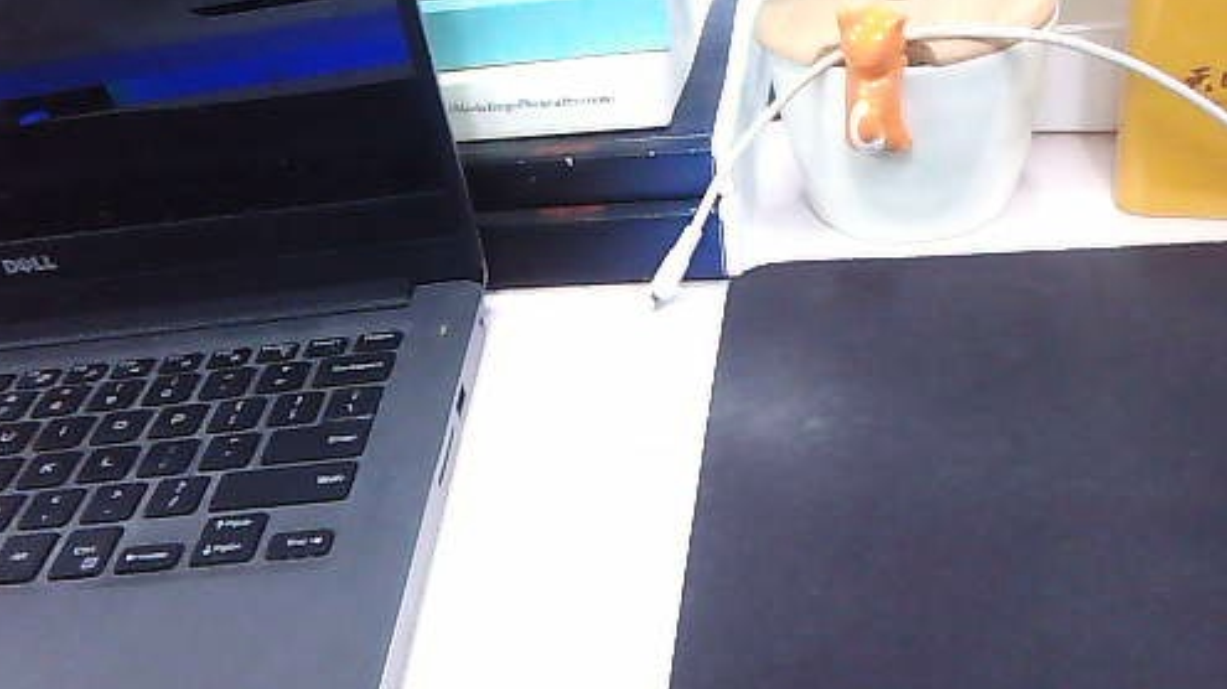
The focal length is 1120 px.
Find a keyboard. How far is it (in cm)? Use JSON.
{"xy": [70, 472], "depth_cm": 34.0}
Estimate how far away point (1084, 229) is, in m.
0.403
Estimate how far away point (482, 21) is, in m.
0.415
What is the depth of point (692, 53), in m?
0.458
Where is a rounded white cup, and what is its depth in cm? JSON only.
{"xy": [940, 187], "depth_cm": 39.0}
